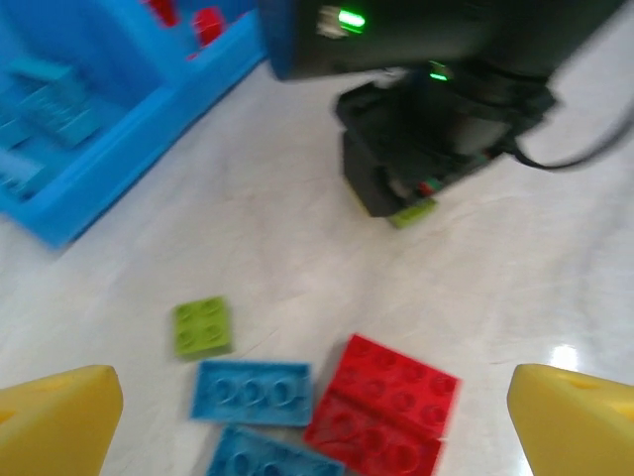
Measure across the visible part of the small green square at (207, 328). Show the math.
True size: about 3.5 cm
Endpoints: (173, 331), (232, 326)
Size in pixels = sqrt((232 - 173)^2 + (331 - 326)^2) = 59 px
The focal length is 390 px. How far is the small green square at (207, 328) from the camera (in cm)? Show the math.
Depth = focal length * true size / size in pixels = 390 * 3.5 / 59 = 23.1 cm
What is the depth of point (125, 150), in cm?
27.6
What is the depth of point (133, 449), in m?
0.22
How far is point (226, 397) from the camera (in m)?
0.21
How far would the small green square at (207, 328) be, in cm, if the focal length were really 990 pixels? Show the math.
Depth = focal length * true size / size in pixels = 990 * 3.5 / 59 = 58.7 cm
